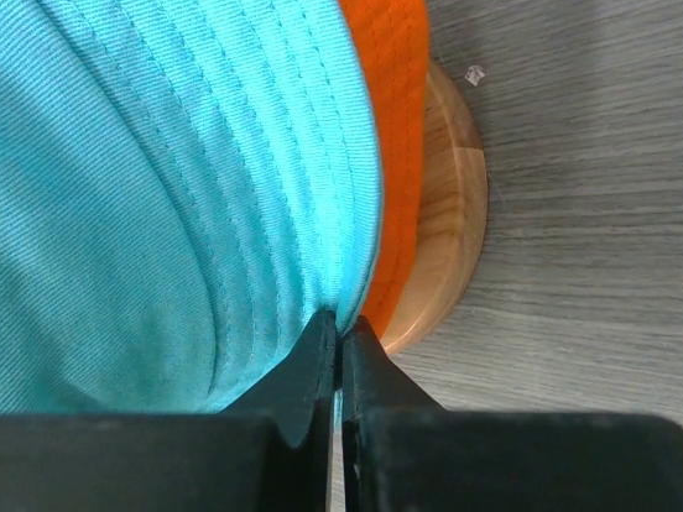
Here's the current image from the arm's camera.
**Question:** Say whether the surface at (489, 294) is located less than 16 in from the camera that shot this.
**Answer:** Yes.

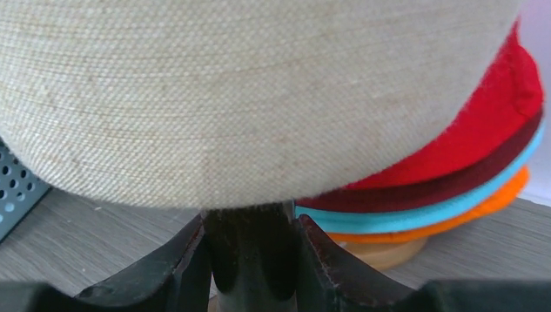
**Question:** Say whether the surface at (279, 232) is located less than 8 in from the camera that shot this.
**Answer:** Yes.

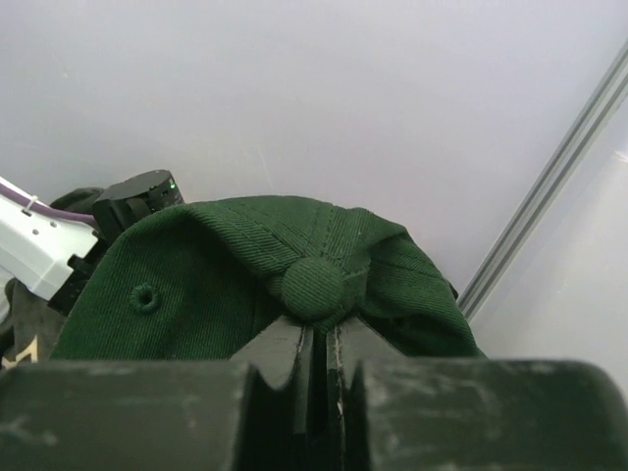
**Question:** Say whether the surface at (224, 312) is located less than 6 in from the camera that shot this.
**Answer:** Yes.

